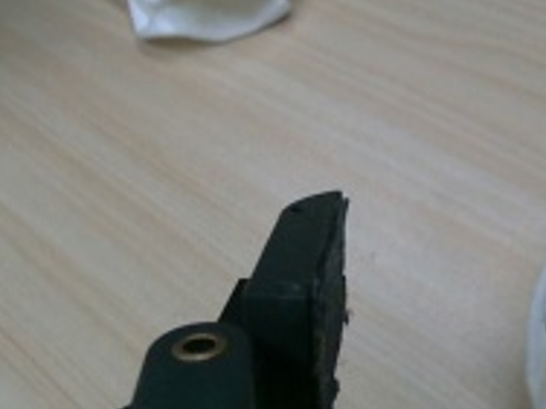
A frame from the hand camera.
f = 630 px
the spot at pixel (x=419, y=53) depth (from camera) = 24 cm
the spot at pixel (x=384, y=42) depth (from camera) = 25 cm
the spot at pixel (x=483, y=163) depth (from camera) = 20 cm
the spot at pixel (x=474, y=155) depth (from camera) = 21 cm
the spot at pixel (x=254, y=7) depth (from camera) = 27 cm
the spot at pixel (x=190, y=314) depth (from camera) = 19 cm
